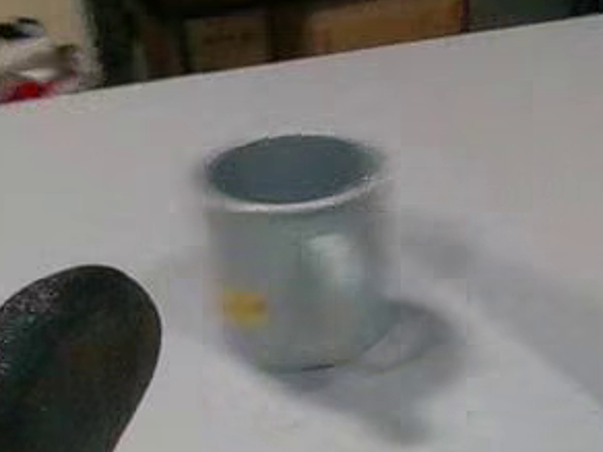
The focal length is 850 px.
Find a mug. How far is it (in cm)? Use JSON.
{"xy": [288, 246], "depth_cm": 32.0}
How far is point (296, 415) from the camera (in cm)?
33.2
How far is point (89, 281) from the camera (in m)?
0.089
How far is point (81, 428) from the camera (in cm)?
7.9
